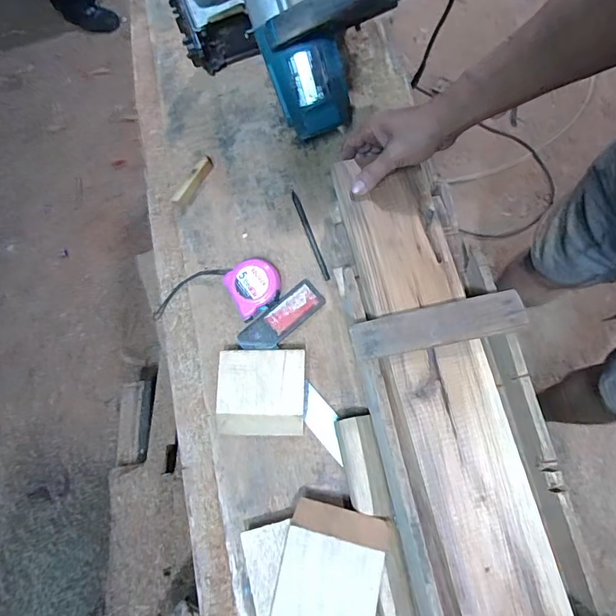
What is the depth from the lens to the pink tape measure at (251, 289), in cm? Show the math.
Edge pixels: (231, 298), (279, 272)
Real size parallel to the image plane ≈ 6.9 cm
Size in the image = √((279 - 231)² + (298 - 272)²) = 55 px
Focal length ≈ 460 px
Depth = focal length × real size / size in the image = 460 × 6.9 / 55 = 57.7 cm
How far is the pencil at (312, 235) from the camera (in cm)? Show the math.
Edge pixels: (292, 190), (328, 281)
Real size parallel to the image plane ≈ 13.4 cm
Size in the image = √((328 - 292)² + (281 - 190)²) = 98 px
Depth = focal length × real size / size in the image = 460 × 13.4 / 98 = 62.9 cm
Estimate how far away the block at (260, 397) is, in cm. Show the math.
Edge pixels: (216, 392), (304, 392)
Real size parallel to the image plane ≈ 10.8 cm
Size in the image = 304 - 216 = 88 px
Depth = focal length × real size / size in the image = 460 × 10.8 / 88 = 56.5 cm
